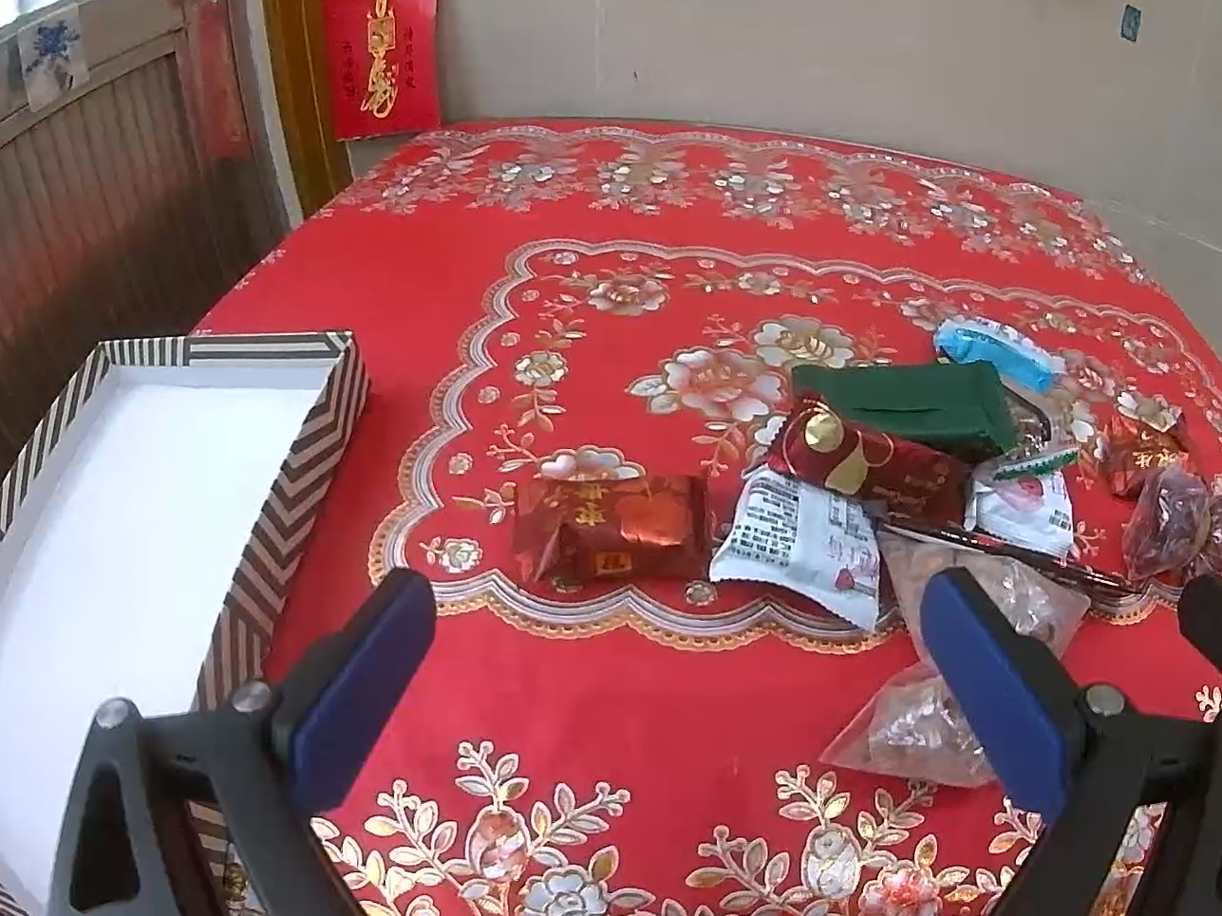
To push the red foil packet at x=839, y=455 aside, should the gripper travel along the right or left part of the frame? -> right
Is the red foil packet at x=839, y=455's pixel x-coordinate less than half the image width? -> no
